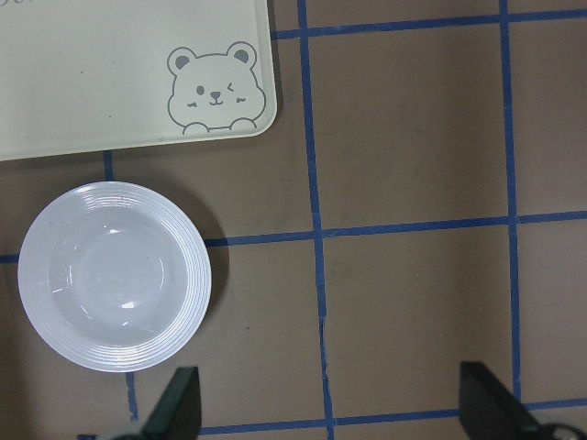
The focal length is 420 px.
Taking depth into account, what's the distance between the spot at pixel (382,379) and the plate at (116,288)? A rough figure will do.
Roughly 0.35 meters in a straight line.
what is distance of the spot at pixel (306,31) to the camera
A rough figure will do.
I'd say 0.50 meters.
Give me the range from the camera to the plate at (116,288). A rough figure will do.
Roughly 0.52 meters from the viewpoint.
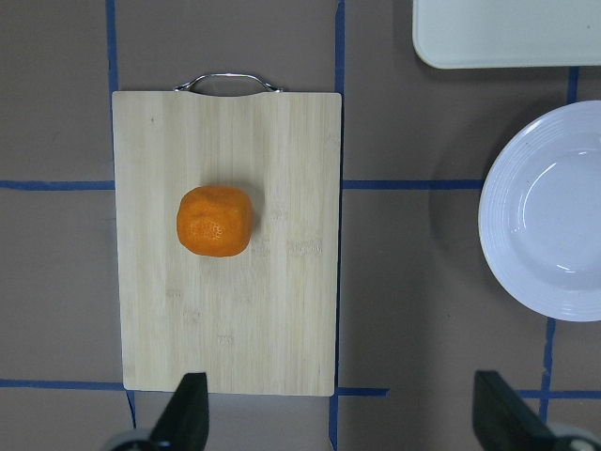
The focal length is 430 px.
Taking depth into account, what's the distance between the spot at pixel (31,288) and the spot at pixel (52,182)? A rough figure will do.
Roughly 0.13 meters in a straight line.
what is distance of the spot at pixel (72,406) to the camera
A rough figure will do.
I'd say 0.52 meters.
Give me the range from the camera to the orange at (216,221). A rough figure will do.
Roughly 0.41 meters from the viewpoint.
